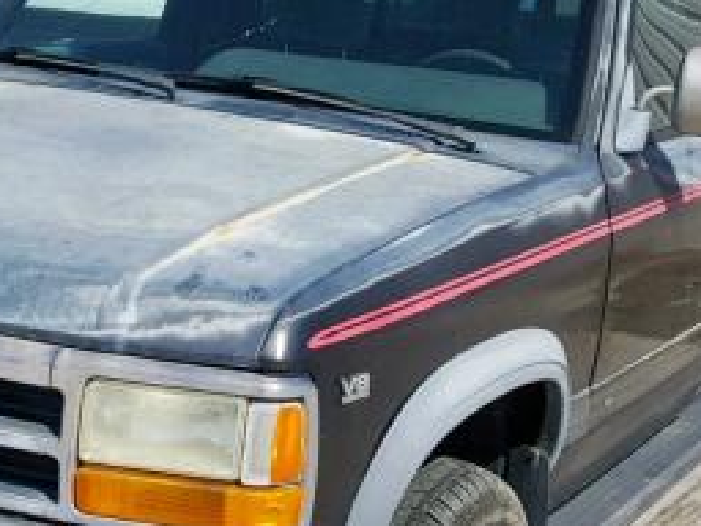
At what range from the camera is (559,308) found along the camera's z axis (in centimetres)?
374

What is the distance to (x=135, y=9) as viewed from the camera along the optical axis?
4.54 metres

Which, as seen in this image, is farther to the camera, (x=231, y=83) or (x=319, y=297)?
(x=231, y=83)

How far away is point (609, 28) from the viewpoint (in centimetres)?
416

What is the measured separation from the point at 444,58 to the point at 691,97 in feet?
1.83

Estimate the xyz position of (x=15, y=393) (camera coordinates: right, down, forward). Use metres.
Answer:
(-0.54, 0.21, 2.91)

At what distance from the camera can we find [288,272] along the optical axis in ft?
9.81

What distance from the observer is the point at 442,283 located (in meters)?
3.24

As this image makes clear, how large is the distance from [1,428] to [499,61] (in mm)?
1719

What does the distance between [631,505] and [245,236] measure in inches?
65.9

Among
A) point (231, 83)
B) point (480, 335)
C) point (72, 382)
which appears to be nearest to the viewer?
point (72, 382)

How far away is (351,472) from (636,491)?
5.44 feet

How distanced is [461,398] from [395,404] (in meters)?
0.18

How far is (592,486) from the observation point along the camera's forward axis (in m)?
4.48

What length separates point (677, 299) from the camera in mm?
4466

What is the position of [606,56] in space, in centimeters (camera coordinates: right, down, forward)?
(56, -46, 412)

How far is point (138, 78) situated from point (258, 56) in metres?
0.29

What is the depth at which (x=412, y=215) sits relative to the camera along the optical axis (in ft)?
11.1

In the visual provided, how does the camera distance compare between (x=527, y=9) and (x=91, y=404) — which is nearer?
(x=91, y=404)

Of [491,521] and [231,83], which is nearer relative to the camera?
[491,521]

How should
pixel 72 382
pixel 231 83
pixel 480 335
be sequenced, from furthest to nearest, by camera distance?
pixel 231 83
pixel 480 335
pixel 72 382

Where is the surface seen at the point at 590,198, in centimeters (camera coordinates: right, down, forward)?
(49, -13, 387)

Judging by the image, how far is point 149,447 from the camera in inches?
112
